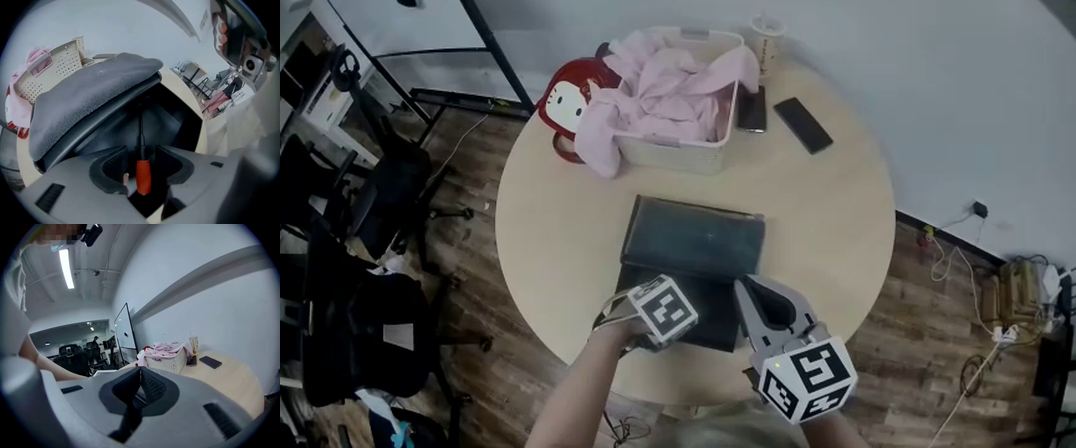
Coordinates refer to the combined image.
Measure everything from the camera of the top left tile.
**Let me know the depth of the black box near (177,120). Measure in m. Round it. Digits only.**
0.16

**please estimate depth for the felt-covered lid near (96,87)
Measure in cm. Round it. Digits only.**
6

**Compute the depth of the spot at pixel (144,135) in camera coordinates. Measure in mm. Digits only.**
127

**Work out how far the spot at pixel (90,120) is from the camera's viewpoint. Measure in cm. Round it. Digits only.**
6

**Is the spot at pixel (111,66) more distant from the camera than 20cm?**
No.

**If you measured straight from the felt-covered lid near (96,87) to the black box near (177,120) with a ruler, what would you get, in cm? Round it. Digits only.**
18

